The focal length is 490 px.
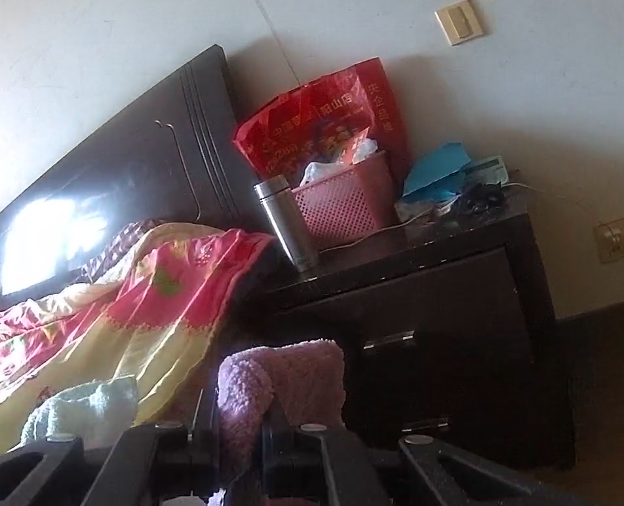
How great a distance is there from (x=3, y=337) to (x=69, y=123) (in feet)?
2.416

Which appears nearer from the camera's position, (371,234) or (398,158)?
(371,234)

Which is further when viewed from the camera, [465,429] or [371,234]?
[371,234]

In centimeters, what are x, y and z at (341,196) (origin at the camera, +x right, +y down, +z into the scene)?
(5.9, -11.1, 95.0)

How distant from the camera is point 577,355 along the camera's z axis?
1.036 meters

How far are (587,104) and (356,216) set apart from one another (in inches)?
22.78

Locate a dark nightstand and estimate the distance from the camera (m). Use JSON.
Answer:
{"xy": [439, 331], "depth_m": 0.752}

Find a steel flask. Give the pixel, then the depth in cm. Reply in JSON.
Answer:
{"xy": [286, 220], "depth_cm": 91.0}

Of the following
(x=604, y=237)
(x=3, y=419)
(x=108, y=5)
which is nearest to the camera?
(x=3, y=419)

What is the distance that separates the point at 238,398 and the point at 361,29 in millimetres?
1090

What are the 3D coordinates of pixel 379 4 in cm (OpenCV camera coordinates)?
(17.0, -56.5, 100.6)

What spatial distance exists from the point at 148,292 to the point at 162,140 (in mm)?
470

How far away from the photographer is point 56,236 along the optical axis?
1.474 m

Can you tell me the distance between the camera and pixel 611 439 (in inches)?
29.61

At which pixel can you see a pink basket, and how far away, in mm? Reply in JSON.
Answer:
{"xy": [345, 204], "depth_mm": 954}

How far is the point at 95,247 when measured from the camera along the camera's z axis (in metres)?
1.360

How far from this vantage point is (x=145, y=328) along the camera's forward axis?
86.3 centimetres

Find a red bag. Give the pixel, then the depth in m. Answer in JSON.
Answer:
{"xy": [316, 116], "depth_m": 1.074}

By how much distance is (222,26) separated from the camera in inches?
45.52

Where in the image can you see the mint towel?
(86, 407)

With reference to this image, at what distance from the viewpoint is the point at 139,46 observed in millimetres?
1260

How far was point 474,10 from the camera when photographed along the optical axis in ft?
3.066
